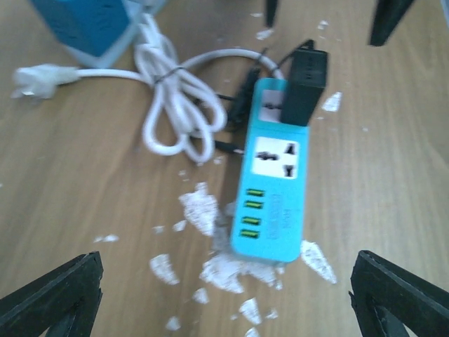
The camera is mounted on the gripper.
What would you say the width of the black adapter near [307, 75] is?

approximately 2.5 centimeters

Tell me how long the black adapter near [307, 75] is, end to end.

approximately 5.7 centimeters

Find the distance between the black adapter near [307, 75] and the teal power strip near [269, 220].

approximately 10.5 centimeters

